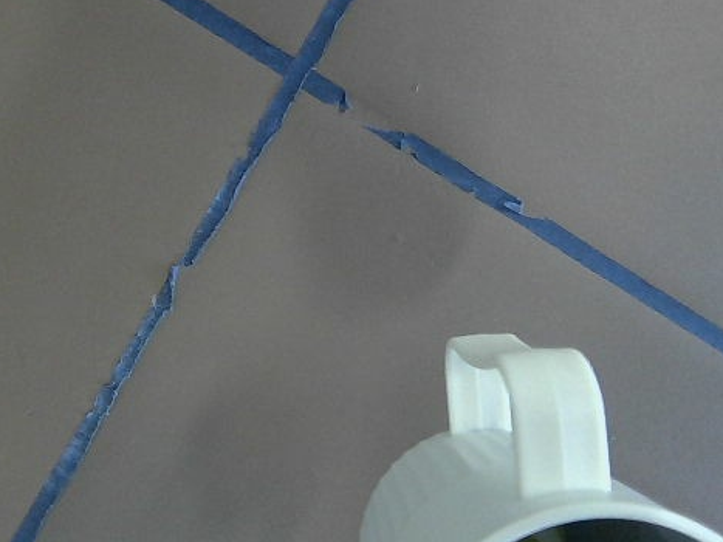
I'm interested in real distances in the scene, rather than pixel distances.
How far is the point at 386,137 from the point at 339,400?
130 mm

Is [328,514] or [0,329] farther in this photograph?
[328,514]

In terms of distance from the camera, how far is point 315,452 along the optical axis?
0.357m

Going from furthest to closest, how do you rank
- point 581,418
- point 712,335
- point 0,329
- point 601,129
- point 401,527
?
1. point 712,335
2. point 601,129
3. point 0,329
4. point 401,527
5. point 581,418

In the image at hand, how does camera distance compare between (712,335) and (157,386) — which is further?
(712,335)

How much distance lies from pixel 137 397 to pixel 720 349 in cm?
29.7

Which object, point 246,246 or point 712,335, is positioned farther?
point 712,335

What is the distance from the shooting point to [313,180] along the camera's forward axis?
1.111 ft

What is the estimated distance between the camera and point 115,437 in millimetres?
343

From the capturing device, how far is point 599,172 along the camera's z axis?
357 millimetres

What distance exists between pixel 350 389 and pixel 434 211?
0.096 m

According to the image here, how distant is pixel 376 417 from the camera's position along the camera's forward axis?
359 millimetres

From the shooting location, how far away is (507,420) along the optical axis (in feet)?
0.672

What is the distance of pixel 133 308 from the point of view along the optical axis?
33.5cm

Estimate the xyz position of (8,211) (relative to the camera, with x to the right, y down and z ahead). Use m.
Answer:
(-0.160, -0.027, 0.322)

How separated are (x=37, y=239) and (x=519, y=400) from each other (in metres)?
0.255

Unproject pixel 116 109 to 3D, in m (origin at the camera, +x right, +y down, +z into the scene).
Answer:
(-0.110, -0.073, 0.322)

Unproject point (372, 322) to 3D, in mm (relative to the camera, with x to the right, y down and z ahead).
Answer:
(5, 25, 352)

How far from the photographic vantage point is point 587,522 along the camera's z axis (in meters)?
0.204

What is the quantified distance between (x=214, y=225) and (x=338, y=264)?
0.201 ft

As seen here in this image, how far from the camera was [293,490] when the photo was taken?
0.358 m

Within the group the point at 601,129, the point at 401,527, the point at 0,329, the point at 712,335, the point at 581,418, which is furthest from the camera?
the point at 712,335

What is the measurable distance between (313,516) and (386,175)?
0.572ft
